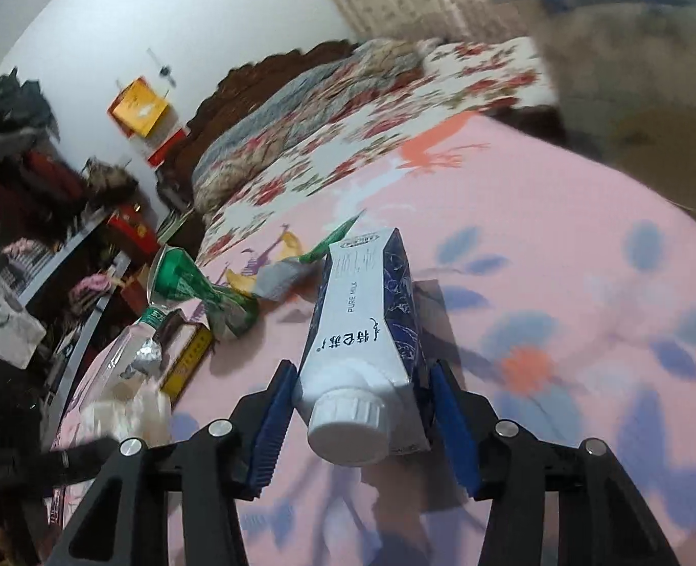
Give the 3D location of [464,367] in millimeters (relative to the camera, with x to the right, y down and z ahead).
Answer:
(61, 44, 152)

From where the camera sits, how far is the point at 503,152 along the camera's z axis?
280 mm

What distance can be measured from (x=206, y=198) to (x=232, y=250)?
3.126ft

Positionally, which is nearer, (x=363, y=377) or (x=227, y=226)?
(x=363, y=377)

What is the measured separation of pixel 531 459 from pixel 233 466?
0.075m

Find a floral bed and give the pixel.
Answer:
(363,114)

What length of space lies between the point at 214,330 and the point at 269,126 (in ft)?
5.593

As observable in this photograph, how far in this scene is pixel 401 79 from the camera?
118.0 centimetres

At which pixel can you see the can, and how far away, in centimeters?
[194, 293], 23.0 centimeters

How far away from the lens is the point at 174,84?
5.524 ft

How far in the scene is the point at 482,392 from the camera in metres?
0.137

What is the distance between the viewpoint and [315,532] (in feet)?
0.403

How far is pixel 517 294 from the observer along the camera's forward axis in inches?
6.44

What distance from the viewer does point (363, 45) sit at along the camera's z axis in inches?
71.60

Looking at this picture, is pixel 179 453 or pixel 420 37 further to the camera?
pixel 420 37

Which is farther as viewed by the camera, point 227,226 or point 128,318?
point 128,318

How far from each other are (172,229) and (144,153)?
2.441ft

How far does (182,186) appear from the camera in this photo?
1.994 meters

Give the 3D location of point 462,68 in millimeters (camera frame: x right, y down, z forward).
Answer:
(435, -847, 969)
